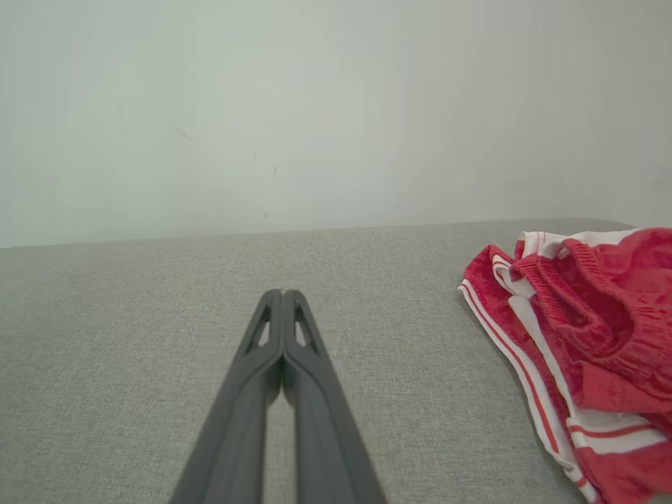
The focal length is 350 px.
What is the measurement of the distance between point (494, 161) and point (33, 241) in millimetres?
988

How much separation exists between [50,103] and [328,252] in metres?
0.598

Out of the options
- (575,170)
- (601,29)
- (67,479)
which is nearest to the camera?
(67,479)

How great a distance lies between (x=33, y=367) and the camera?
0.251 meters

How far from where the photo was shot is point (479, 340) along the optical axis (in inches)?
10.95

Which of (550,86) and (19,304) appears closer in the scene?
(19,304)

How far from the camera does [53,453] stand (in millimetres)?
199

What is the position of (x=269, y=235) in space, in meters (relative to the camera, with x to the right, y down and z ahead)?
(-0.087, -0.022, 0.451)

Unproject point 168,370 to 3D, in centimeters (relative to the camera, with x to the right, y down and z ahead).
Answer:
(-12.6, 8.9, 25.1)

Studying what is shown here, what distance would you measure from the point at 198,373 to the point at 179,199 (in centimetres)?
52.1

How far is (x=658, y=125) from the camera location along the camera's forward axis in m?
0.652

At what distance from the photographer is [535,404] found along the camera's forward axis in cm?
22.6

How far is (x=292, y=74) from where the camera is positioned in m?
0.570

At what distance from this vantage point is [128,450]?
0.665ft

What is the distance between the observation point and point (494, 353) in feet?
0.876

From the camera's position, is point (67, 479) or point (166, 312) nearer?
point (67, 479)

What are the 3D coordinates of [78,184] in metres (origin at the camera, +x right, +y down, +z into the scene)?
(-0.524, -0.139, 0.648)

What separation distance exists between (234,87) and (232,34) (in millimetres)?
79

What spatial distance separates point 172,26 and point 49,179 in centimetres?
40.8

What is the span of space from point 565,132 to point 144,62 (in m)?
0.726

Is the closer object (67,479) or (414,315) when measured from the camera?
(67,479)

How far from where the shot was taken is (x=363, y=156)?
2.144ft

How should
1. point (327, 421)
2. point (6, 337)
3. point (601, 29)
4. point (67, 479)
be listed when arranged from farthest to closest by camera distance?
point (601, 29) > point (6, 337) > point (67, 479) > point (327, 421)
